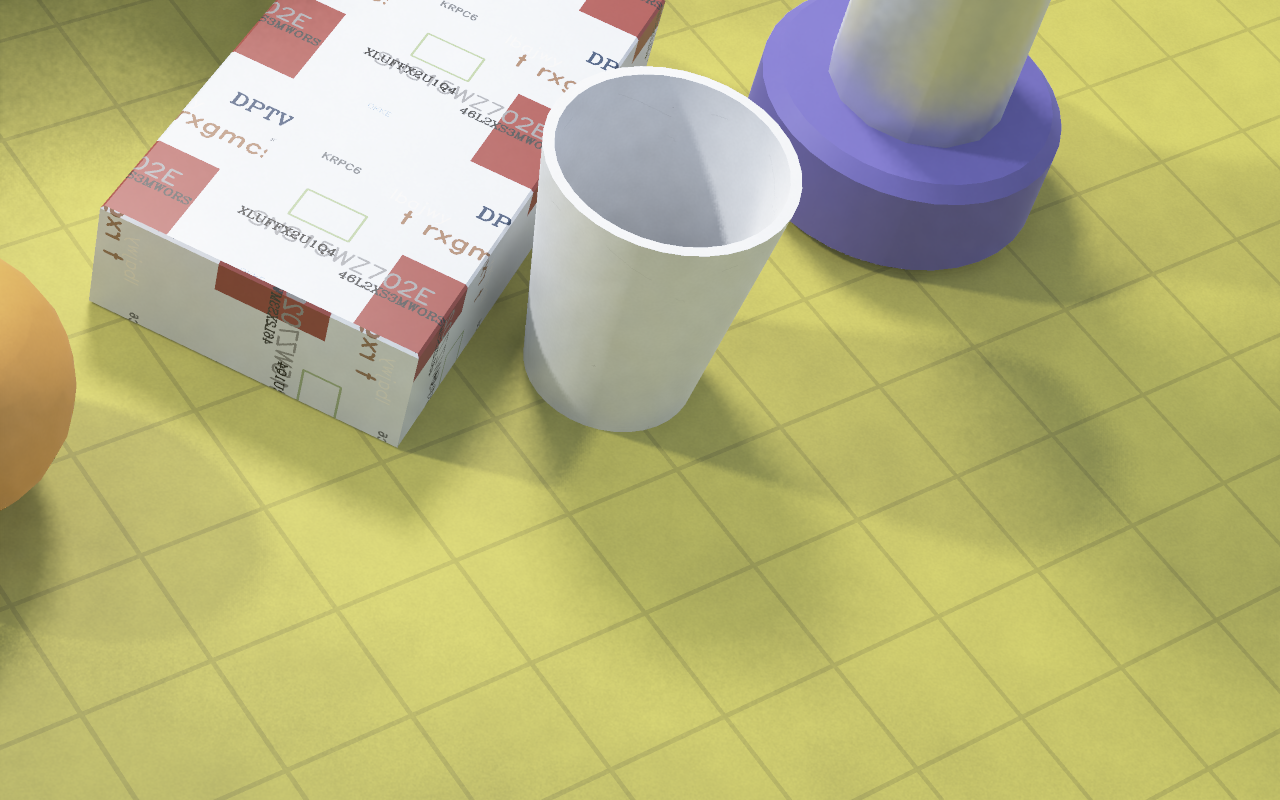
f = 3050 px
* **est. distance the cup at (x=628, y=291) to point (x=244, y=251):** 3.9 in
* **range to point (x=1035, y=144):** 34.4 in
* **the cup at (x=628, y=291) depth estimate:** 30.1 in
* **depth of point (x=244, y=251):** 30.6 in
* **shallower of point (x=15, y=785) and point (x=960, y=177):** Point (x=15, y=785)
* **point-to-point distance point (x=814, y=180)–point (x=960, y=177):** 1.6 in
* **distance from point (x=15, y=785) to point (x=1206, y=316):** 15.0 in
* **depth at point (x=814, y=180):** 33.9 in
